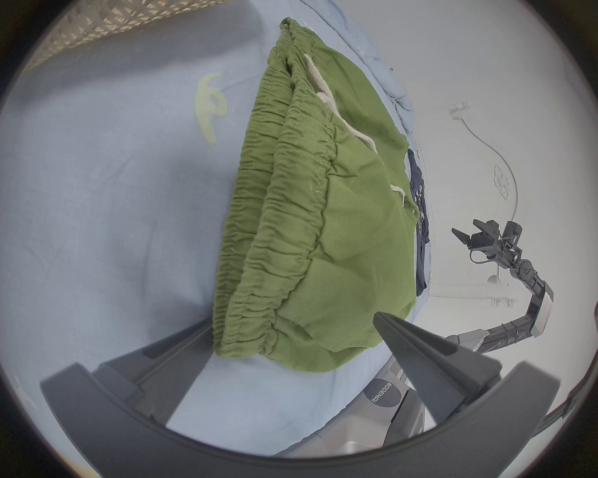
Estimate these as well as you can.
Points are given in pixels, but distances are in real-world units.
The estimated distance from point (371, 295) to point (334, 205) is 71 mm.
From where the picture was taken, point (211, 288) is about 74 mm away.
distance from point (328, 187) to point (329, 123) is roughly 45 mm
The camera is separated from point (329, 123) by 88 mm.
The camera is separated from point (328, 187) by 85 mm.
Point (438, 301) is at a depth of 719 mm.
